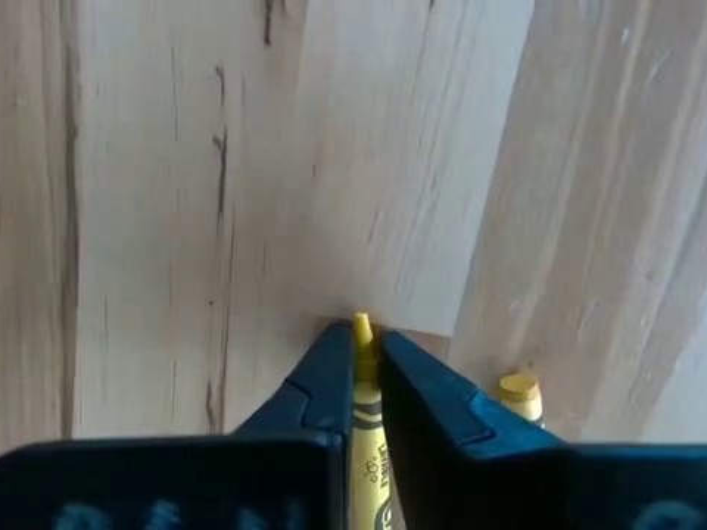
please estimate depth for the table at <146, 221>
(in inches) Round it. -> 4 inches.
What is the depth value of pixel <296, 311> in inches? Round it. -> 4 inches.
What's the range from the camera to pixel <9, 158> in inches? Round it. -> 4 inches.
